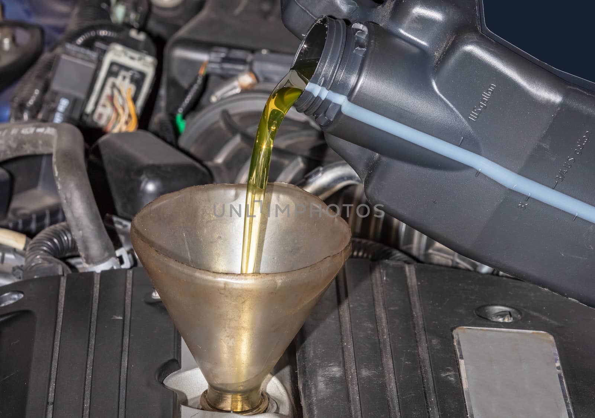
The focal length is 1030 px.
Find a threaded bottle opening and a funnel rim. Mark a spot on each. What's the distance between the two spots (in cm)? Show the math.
Threaded bottle opening: pixel (319, 58), depth ≈ 59.9 cm
Funnel rim: pixel (228, 274), depth ≈ 56.3 cm
Difference across the image ≈ 13.4 cm
Depth difference = 59.9 − 56.3 = 3.6 cm
Straight-line distance = √(difference across the image² + depth difference²) = √(13.4² + 3.6²) = 13.9 cm
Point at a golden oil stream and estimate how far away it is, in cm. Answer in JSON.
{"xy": [264, 157], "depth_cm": 65.9}
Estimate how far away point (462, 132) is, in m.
0.615
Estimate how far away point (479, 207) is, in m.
0.636
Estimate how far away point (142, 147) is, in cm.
94.1
